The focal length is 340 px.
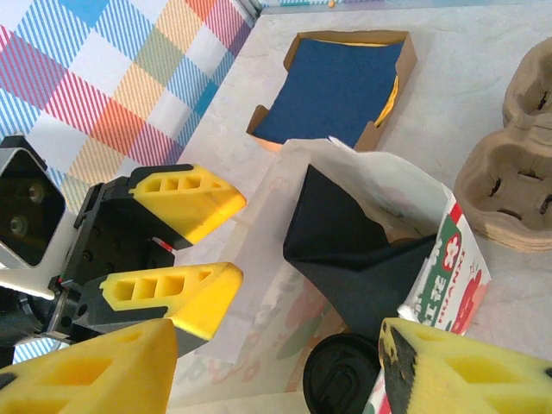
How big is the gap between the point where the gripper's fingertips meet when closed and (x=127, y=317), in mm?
89

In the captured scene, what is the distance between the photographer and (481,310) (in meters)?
0.366

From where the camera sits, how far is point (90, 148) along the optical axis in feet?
2.234

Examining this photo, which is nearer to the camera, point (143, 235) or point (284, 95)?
point (143, 235)

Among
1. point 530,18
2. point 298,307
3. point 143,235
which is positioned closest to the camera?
point 143,235

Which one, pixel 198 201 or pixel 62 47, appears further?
pixel 62 47

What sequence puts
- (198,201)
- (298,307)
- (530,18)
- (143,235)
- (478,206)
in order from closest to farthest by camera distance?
(198,201) → (143,235) → (298,307) → (478,206) → (530,18)

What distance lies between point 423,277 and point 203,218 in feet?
0.426

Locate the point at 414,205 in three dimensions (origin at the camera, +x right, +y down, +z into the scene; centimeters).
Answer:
(10.2, -0.2, 24.1)

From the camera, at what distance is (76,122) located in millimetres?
646

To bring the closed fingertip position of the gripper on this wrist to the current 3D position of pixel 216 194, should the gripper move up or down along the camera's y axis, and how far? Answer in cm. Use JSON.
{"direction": "up", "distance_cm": 4.3}

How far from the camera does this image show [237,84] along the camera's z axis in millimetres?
738

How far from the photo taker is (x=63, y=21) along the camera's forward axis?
0.580m

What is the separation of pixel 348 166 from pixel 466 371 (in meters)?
0.186

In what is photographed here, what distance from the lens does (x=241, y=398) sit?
0.286 m

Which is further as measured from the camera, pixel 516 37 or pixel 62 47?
pixel 62 47

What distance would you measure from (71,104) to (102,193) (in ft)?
1.745

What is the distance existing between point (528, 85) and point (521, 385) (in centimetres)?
38.9

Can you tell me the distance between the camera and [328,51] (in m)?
0.570

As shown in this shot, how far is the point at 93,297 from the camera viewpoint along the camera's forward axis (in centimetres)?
16.3

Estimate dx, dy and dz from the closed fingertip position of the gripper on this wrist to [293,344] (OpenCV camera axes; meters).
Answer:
(0.019, 0.096, 0.232)

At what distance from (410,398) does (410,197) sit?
17.1cm

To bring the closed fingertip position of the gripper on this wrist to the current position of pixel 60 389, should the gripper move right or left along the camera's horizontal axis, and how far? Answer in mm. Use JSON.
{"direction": "left", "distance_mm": 38}

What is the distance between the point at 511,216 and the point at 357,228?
0.486 ft

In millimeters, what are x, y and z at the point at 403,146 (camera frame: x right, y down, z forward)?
(187, -88, 481)

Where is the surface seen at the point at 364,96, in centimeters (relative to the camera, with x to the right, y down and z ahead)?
(13.9, -16.8, 50.7)

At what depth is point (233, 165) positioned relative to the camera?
2.146 ft
